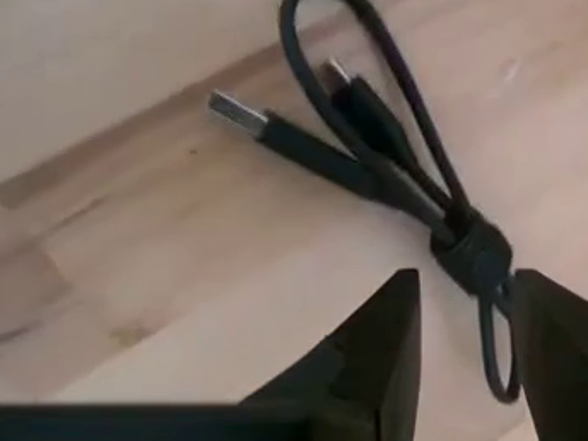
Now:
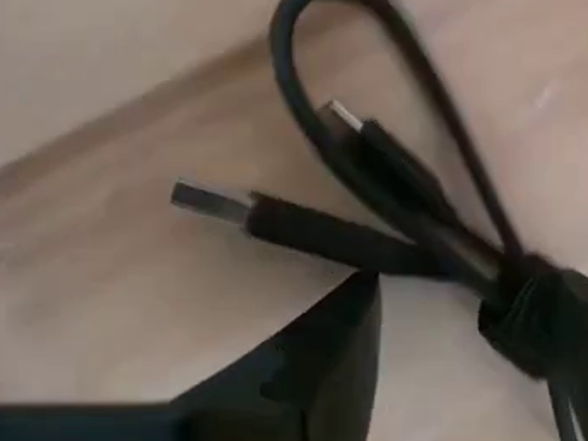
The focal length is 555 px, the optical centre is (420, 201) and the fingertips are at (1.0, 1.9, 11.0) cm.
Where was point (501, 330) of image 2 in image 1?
[448, 257]
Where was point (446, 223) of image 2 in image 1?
[405, 165]
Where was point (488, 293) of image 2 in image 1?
[437, 227]
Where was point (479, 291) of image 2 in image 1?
[430, 224]
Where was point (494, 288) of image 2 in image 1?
[444, 225]
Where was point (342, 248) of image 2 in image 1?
[330, 172]
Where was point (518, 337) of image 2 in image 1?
[462, 266]
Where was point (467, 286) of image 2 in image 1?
[420, 219]
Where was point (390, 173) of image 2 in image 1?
[367, 119]
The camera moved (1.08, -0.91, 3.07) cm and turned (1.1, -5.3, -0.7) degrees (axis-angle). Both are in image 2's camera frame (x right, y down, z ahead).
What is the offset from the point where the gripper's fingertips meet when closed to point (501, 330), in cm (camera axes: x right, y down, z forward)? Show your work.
Match in image 1: (448, 257)
Lens distortion: small
With the camera's turn undone = (448, 257) rotated by (-1.1, 5.3, 0.7) degrees = (499, 269)
Disparity in y = 269 - 330 = -61 px
Pixels from centre = 269 - 201 = 68 px
Depth = (focal length * move down - pixels from centre * move ahead) / disparity = (555 * (-0.91) - 68 * 3.07) / (-61) = (-505.05 - 208.76) / (-61) = -713.81 / (-61) = 11.7 cm
Right of the camera = (x - centre x) * depth / focal length = (501 - 420) * 11.7 / 555 = 1.7 cm
Down from the camera = (y - centre y) * depth / focal length = (330 - 201) * 11.7 / 555 = 2.7 cm
Offset = (right, down, depth) - fingertips = (1.7, 2.7, 11.7) - (1.0, 1.9, 11.0) = (0.7, 0.8, 0.7) cm
Between the fingers? maybe
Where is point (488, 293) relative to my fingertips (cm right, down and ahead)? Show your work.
Match in image 1: (437, 227)
Lens distortion: small
With the camera's turn undone = (437, 227) rotated by (-1.1, 5.3, 0.7) degrees = (488, 238)
Disparity in y = 238 - 293 = -55 px
Pixels from centre = 238 - 201 = 37 px
Depth = (focal length * move down - pixels from centre * move ahead) / disparity = (555 * (-0.91) - 37 * 3.07) / (-55) = (-505.05 - 113.59) / (-55) = -618.64 / (-55) = 11.2 cm
Right of the camera = (x - centre x) * depth / focal length = (488 - 420) * 11.2 / 555 = 1.4 cm
Down from the camera = (y - centre y) * depth / focal length = (293 - 201) * 11.2 / 555 = 1.9 cm
Offset = (right, down, depth) - fingertips = (1.4, 1.9, 11.2) - (1.0, 1.9, 11.0) = (0.4, 0.0, 0.2) cm
Between the fingers? yes
